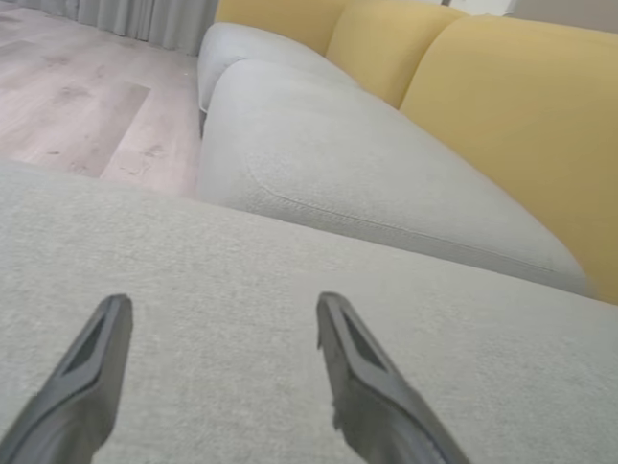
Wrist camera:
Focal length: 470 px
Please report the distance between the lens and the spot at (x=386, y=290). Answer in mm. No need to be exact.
351 millimetres.
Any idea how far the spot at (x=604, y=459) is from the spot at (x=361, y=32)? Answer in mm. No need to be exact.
2193 millimetres.
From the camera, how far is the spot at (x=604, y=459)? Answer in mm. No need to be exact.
265 millimetres.
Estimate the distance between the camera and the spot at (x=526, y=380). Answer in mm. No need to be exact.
307 millimetres.
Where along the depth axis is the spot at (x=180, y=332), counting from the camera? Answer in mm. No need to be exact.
230 millimetres.
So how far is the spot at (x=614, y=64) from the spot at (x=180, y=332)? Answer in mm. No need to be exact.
976 millimetres.
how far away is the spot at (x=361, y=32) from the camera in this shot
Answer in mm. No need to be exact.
2214 millimetres.
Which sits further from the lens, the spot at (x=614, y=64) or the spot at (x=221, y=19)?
The spot at (x=221, y=19).
